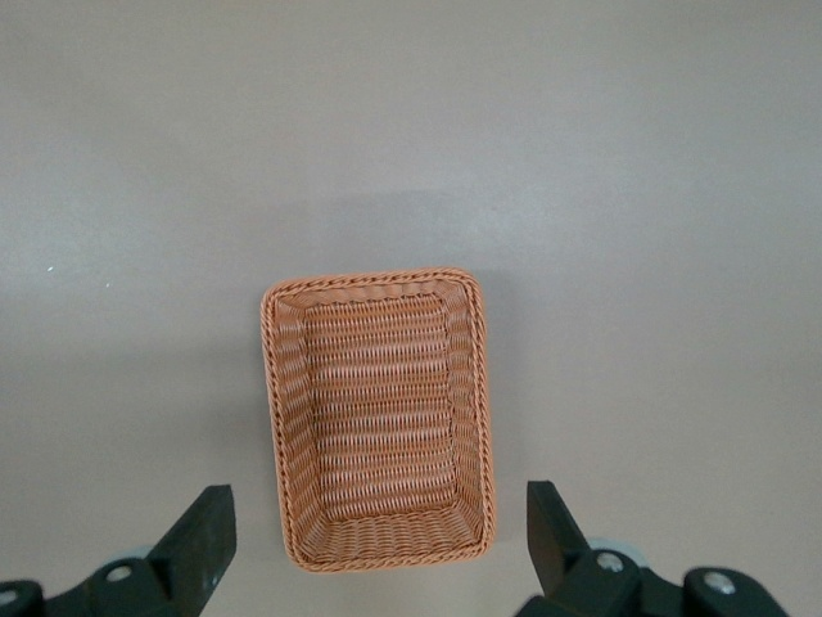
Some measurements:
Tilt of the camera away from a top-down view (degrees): 5°
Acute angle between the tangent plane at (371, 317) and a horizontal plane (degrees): 1°
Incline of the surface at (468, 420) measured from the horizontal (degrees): 63°
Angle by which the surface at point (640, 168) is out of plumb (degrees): 90°
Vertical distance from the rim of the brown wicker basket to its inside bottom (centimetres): 5.6 centimetres
